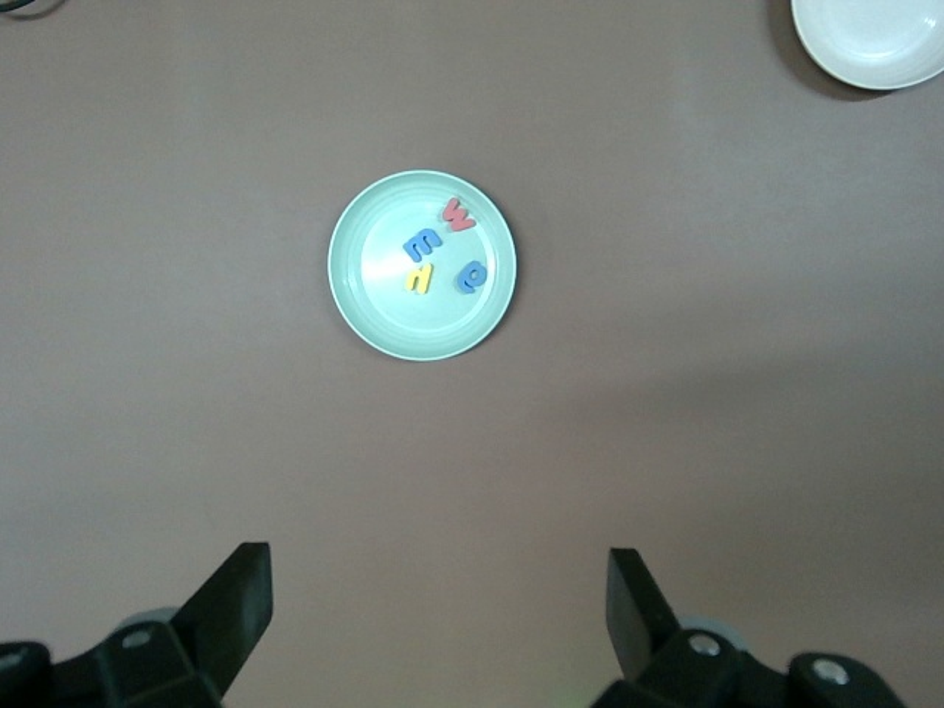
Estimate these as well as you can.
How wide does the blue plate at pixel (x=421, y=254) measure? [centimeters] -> Around 20.0 cm across.
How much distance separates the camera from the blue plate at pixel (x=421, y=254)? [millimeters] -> Somewhere near 624 mm.
